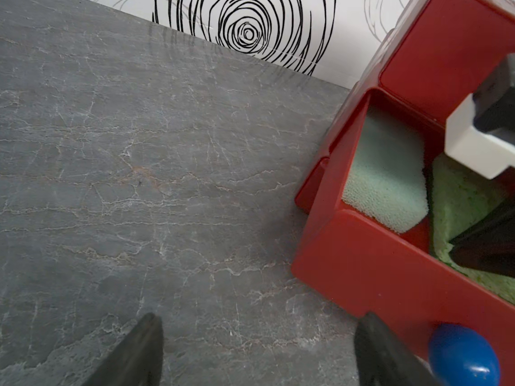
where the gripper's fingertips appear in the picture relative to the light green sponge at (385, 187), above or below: below
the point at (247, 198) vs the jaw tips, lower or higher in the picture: higher
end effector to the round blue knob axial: 0.020 m
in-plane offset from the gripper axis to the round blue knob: right: 0.092 m, then down: 0.051 m
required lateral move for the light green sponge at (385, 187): right
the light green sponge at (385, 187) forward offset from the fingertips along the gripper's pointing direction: 0.130 m
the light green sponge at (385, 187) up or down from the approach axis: down
